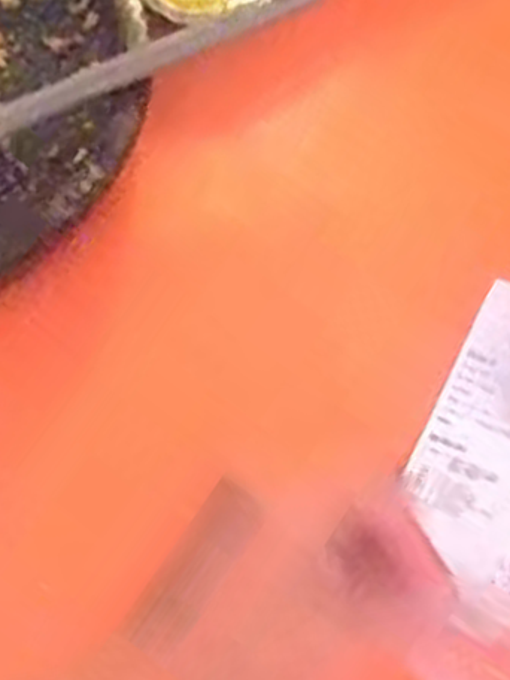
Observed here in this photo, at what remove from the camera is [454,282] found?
2.756 ft

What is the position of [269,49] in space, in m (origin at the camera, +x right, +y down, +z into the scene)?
(0.009, -0.192, 0.775)

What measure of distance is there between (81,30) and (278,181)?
0.531 ft

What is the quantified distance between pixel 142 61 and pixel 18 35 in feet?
0.344

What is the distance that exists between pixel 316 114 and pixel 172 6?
125 mm

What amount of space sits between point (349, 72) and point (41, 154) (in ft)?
0.788

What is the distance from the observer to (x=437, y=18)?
81.8 cm

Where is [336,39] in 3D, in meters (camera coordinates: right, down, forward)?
(0.055, -0.205, 0.796)

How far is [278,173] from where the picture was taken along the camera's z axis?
0.784 m

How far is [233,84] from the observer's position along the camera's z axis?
76.3 centimetres

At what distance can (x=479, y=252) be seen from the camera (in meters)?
0.867

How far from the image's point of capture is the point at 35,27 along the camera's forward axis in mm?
735

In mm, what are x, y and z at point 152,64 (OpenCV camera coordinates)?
(-60, -161, 681)

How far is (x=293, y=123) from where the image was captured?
0.788 meters

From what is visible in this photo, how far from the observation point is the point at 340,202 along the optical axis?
81.3 centimetres

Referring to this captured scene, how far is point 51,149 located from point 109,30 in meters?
0.091

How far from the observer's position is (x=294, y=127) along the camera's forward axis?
2.586ft

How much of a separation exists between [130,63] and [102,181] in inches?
2.85
